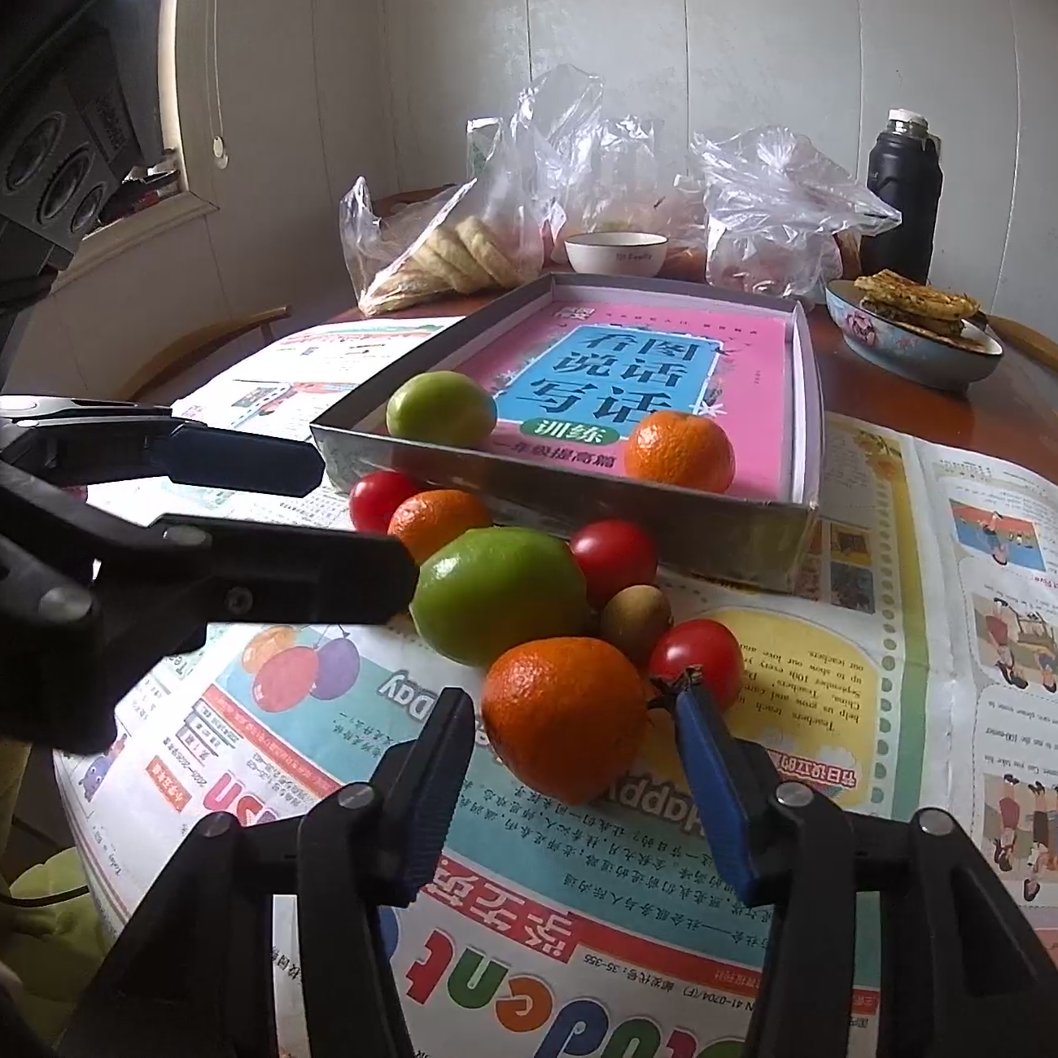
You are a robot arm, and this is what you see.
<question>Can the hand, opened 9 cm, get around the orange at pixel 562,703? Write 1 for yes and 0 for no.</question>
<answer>1</answer>
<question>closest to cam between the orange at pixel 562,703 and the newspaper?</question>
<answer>The orange, I think.</answer>
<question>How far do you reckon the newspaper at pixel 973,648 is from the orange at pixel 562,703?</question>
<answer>About 16.9 cm, straight-line.</answer>
